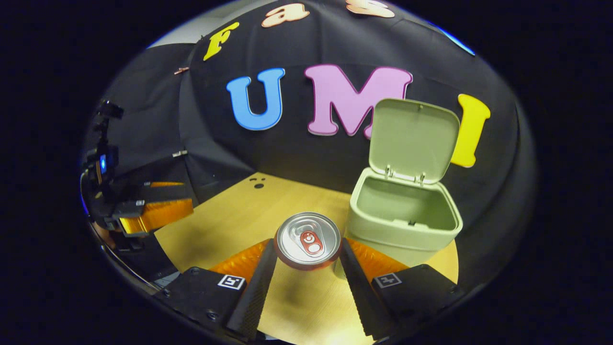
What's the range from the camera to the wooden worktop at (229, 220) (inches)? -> 21.6 inches
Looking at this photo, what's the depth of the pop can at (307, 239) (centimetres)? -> 11.9 centimetres
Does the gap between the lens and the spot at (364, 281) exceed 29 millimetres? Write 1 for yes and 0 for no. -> 1
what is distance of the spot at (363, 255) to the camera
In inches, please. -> 4.0 inches
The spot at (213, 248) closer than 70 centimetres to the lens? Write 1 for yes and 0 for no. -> 1
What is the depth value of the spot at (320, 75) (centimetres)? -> 40.3 centimetres
